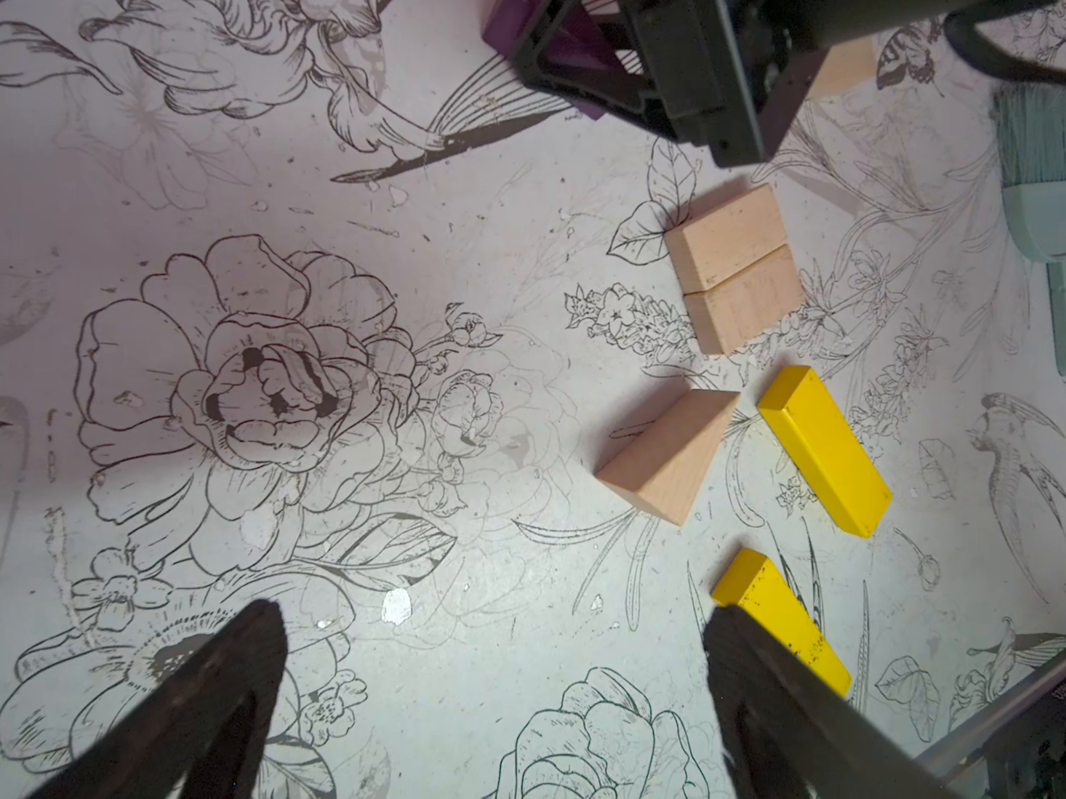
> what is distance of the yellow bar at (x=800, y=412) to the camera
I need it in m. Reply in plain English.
Along the camera's viewing axis, the yellow bar at (x=800, y=412) is 0.242 m out.
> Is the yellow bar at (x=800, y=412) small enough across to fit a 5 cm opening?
yes
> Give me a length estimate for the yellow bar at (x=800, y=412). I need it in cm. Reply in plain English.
Taking its longest dimension, the yellow bar at (x=800, y=412) measures about 9.6 cm.
